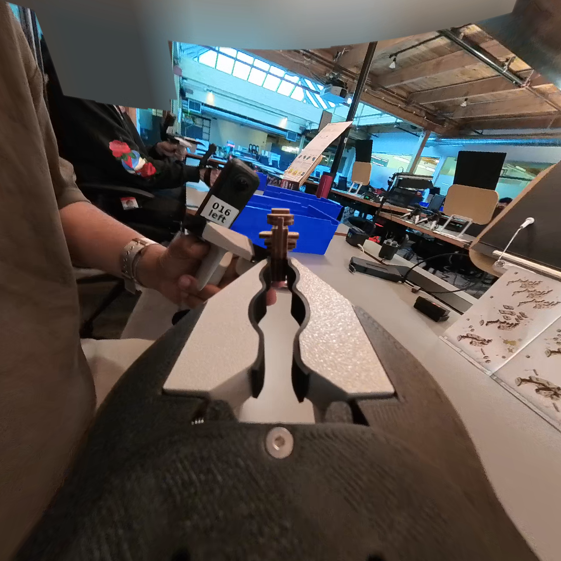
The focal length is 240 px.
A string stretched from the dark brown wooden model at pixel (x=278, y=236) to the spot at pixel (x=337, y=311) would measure 6.2 centimeters.
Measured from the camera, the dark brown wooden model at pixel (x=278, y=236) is 13.5 centimeters away.
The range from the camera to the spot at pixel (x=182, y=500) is 4.2 centimeters.
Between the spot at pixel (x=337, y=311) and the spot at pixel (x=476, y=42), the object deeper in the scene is the spot at pixel (x=476, y=42).
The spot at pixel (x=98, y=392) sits 26.9 centimeters from the camera.
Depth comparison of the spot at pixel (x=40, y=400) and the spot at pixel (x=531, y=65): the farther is the spot at pixel (x=531, y=65).
